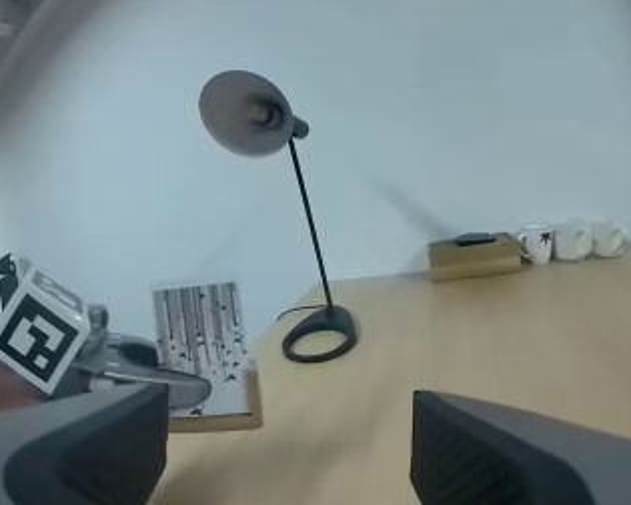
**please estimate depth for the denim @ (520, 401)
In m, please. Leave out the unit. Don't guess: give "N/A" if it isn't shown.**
N/A

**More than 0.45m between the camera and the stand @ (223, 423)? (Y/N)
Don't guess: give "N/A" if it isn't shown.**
N

